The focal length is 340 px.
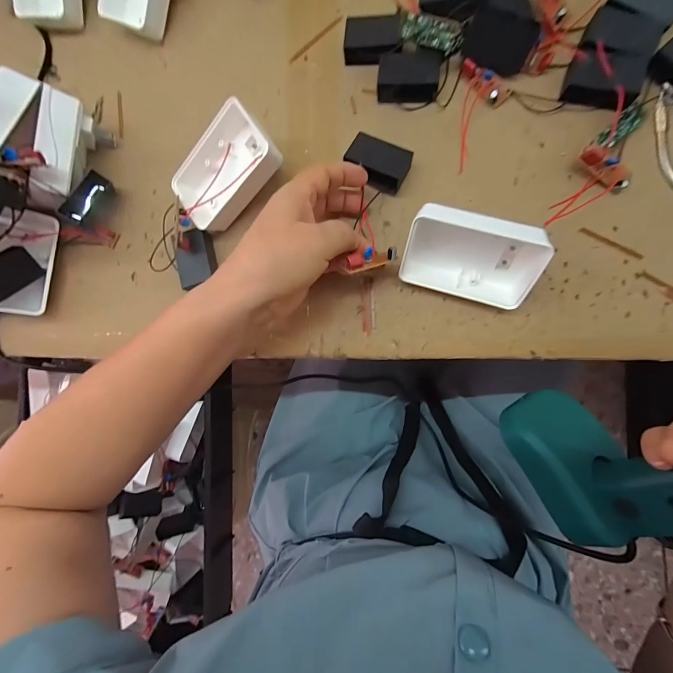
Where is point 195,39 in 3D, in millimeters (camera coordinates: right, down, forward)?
(-135, -285, 322)

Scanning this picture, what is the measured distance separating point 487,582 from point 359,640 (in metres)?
0.082

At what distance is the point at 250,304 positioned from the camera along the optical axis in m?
0.204

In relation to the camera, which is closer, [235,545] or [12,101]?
[12,101]

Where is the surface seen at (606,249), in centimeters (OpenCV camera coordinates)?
(20.5, -6.6, 25.4)

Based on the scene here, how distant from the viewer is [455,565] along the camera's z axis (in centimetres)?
20.5

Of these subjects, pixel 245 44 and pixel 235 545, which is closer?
pixel 245 44

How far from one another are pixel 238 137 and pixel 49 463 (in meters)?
0.270

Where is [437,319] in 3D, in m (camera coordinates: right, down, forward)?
(0.081, -0.014, 0.267)

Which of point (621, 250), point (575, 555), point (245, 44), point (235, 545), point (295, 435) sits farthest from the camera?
point (575, 555)

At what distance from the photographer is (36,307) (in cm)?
30.3

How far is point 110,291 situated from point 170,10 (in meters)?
0.276

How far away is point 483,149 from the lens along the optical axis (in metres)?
0.271

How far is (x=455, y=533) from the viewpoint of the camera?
322 millimetres

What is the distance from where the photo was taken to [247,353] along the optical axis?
0.936 ft

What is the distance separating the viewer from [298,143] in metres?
0.296

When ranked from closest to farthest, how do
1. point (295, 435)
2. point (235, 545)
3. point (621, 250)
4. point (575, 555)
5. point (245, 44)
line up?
point (621, 250) → point (245, 44) → point (295, 435) → point (235, 545) → point (575, 555)

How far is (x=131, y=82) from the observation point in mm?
326

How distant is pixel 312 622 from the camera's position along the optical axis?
0.168 metres

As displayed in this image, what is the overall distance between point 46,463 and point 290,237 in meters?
0.202

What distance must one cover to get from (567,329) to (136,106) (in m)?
0.432

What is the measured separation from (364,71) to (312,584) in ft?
1.240

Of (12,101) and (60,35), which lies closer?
(12,101)
